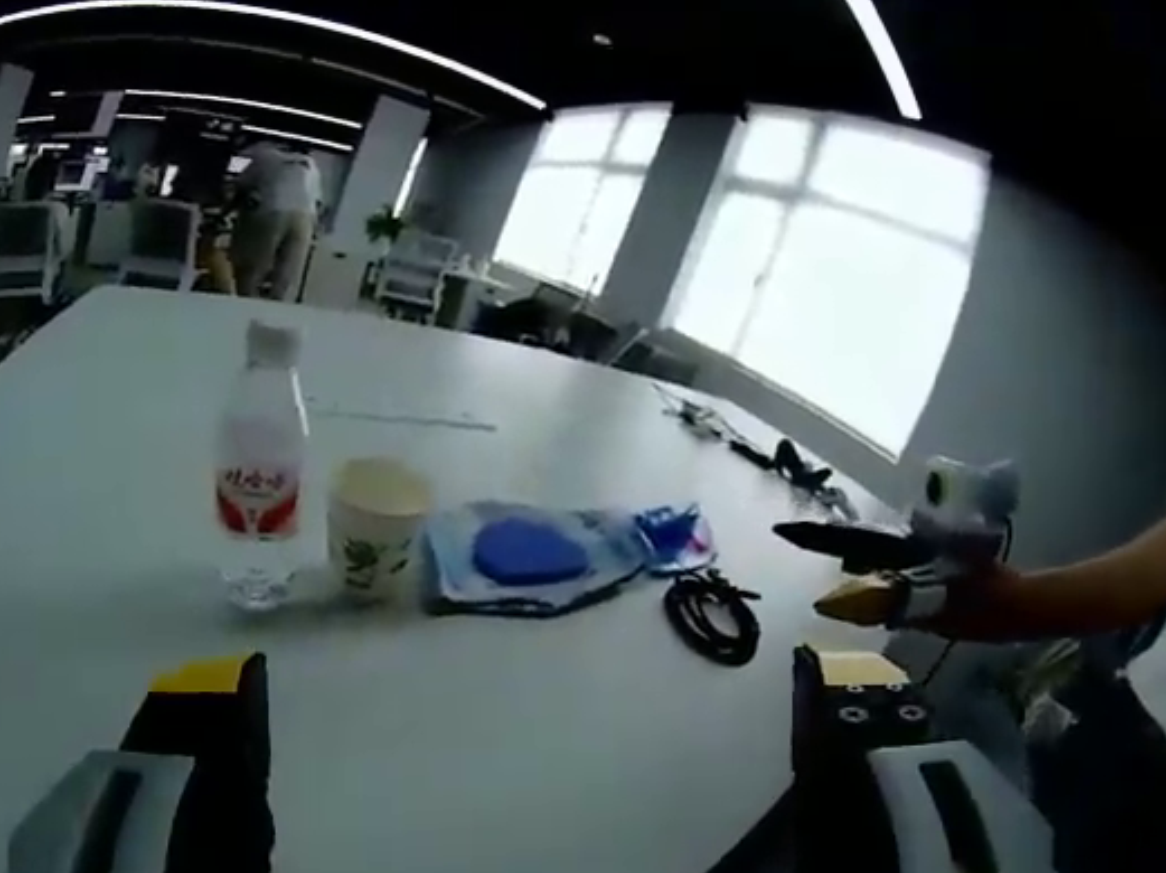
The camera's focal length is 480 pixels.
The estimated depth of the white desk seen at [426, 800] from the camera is 19 cm.
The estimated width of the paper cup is 6 cm.
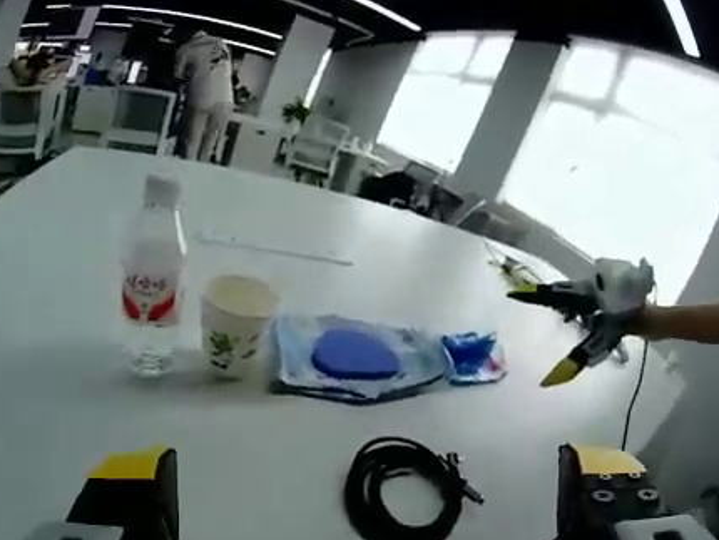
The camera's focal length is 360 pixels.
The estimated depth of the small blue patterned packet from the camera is 50 cm.
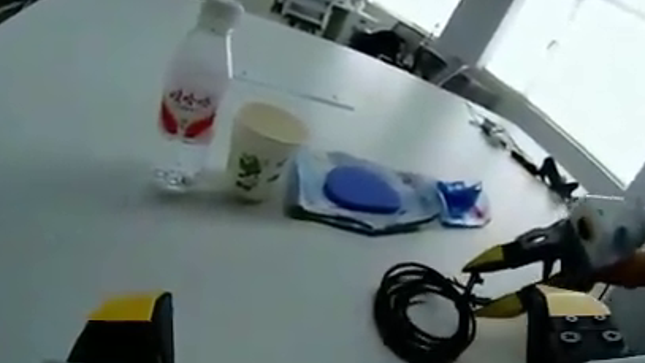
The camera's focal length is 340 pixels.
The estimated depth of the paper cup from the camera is 29 cm.
